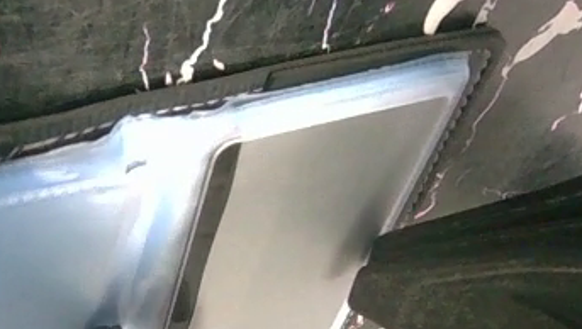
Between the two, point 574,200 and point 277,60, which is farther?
point 574,200

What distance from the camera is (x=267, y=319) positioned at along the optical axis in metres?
0.171

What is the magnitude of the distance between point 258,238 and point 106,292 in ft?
0.109

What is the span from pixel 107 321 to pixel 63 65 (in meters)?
0.057

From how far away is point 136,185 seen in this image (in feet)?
0.378

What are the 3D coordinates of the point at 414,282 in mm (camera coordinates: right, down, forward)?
(25, 25, 156)

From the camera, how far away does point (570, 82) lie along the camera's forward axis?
194mm

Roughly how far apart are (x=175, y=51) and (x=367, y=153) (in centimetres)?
5.5

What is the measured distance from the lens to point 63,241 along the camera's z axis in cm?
11.3

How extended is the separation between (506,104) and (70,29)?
0.117m

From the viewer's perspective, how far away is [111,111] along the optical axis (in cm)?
10.6

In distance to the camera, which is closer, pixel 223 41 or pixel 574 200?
pixel 223 41

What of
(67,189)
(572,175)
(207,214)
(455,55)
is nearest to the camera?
(67,189)

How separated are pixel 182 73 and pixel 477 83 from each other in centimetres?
7.8

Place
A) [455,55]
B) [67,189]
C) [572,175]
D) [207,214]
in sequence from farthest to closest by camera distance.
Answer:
[572,175], [455,55], [207,214], [67,189]

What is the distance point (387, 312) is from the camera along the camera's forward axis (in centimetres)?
16.6

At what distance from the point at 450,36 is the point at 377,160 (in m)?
0.027

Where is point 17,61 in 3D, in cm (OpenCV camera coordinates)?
(-3.5, -1.3, 9.2)

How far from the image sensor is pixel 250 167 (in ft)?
0.425

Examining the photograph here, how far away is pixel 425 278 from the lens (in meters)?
0.154

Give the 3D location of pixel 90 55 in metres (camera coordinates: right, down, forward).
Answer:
(-0.027, -0.015, 0.098)

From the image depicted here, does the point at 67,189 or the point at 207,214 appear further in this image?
the point at 207,214

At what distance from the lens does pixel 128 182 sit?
11.4cm
